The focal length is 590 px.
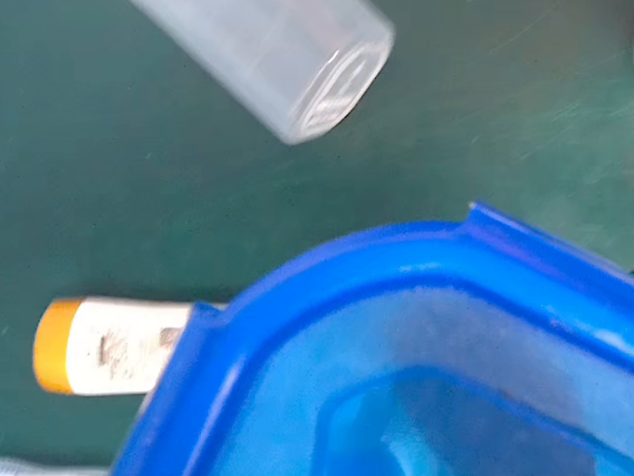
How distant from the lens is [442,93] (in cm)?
29.9

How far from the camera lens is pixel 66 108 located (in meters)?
0.35

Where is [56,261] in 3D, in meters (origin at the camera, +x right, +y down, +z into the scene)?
(-0.131, 0.009, 0.353)

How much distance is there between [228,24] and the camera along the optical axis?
0.27 m

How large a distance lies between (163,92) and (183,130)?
23 millimetres

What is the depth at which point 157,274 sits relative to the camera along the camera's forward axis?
0.34 metres

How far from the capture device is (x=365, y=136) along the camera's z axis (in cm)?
30.9

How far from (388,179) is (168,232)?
0.12 meters

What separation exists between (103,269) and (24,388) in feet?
0.22

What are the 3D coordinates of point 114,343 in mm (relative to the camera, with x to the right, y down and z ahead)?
(-90, 45, 315)

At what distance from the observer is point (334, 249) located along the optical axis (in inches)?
3.11

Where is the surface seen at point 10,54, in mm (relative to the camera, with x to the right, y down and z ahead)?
(-162, -96, 362)

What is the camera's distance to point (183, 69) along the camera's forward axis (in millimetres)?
336

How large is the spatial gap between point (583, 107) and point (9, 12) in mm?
318

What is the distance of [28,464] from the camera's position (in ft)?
1.16

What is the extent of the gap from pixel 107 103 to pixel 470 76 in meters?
0.20

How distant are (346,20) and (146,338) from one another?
16.9 cm

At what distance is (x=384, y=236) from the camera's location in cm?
7.7
